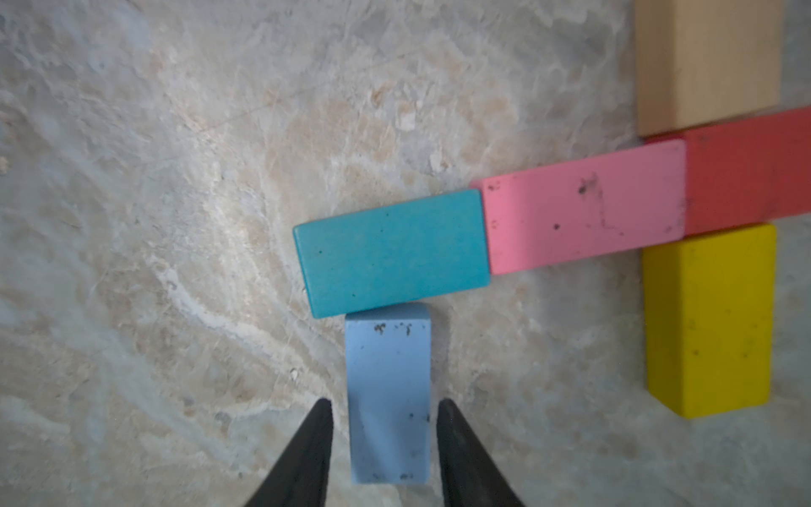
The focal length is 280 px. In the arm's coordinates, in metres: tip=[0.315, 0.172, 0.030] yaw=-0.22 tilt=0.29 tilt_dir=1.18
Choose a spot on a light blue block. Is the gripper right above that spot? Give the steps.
Light blue block: at (388, 394)
Going straight down, the gripper lands at: (389, 406)
Offset right in the image: about -0.001 m
Offset up in the image: about 0.005 m
Image right, in the arm's axes = (cos(yaw), sin(yaw)) = (cos(-0.22), sin(-0.22)) = (0.976, -0.218)
Image up, in the arm's axes = (-sin(yaw), cos(yaw)) = (0.218, 0.976)
Move = offset right * image right + offset up * image up = -0.001 * (0.976, -0.218) + 0.005 * (0.218, 0.976) = (0.000, 0.005) m
New position = tip + move = (0.315, 0.172) + (0.000, 0.005) = (0.315, 0.177) m
Length of the move = sqrt(0.000^2 + 0.005^2) = 0.005 m
Lined up (within 0.02 m)? 0.005 < 0.02, so yes
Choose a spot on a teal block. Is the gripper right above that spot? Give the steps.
Teal block: at (390, 253)
Going straight down, the gripper lands at: (389, 406)
Offset right in the image: about 0.000 m
Offset up in the image: about 0.051 m
Image right, in the arm's axes = (cos(yaw), sin(yaw)) = (cos(-0.22), sin(-0.22)) = (0.976, -0.218)
Image up, in the arm's axes = (-sin(yaw), cos(yaw)) = (0.218, 0.976)
Move = offset right * image right + offset up * image up = 0.000 * (0.976, -0.218) + 0.051 * (0.218, 0.976) = (0.011, 0.050) m
New position = tip + move = (0.315, 0.172) + (0.011, 0.050) = (0.326, 0.222) m
Length of the move = sqrt(0.011^2 + 0.050^2) = 0.051 m
Lined up (within 0.02 m)? 0.051 >= 0.02, so no
